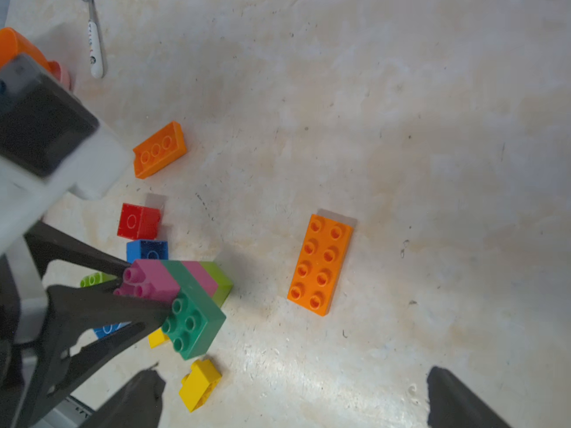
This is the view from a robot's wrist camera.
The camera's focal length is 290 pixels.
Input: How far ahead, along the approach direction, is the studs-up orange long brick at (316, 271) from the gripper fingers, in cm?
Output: 10.9
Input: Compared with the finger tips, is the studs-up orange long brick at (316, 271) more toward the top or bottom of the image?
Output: top
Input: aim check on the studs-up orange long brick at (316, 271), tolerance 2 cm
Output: no
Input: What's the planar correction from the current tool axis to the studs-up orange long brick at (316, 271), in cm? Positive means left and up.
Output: (-1.4, -4.5)
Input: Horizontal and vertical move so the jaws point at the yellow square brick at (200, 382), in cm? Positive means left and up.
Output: (7.8, -13.7)
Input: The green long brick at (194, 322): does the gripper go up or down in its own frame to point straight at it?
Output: down
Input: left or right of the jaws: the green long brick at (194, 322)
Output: left
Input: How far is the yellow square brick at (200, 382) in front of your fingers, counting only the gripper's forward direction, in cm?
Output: 9.2
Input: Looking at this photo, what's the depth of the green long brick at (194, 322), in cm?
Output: 18.9
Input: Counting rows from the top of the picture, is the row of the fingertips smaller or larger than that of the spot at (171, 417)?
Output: smaller
